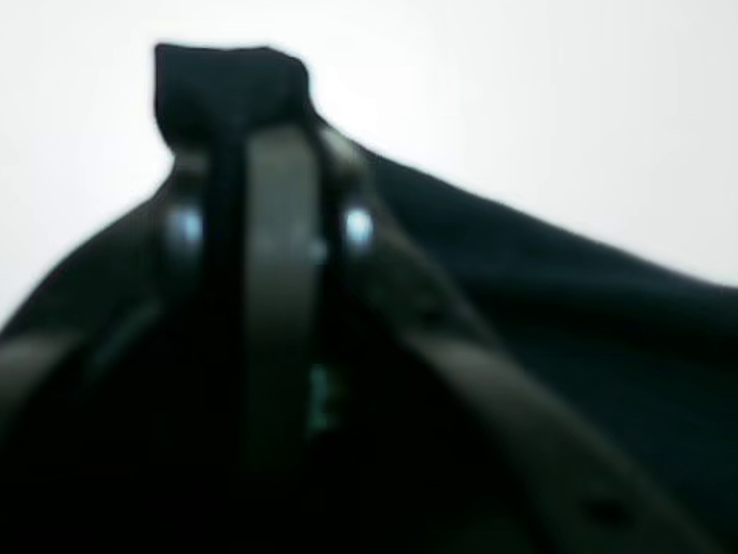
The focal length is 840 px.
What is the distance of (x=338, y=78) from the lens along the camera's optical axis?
224mm

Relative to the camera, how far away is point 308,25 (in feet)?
0.746

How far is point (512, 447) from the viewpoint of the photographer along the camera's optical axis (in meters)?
0.072

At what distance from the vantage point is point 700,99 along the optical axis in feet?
0.795

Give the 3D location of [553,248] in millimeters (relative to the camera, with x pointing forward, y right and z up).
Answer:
(216, 44, 7)

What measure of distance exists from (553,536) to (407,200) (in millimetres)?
156

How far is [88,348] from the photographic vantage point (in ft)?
0.264

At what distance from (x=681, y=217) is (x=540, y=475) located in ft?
0.572

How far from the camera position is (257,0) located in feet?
0.746

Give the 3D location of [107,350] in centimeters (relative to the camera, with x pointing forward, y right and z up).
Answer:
(8.2, -2.6, -0.7)

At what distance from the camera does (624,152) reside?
0.762 ft

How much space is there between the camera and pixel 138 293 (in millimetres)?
90

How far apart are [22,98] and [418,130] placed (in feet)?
0.341

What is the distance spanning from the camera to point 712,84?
244 millimetres

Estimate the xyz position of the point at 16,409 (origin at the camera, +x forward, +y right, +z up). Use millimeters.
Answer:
(70, -31, -11)
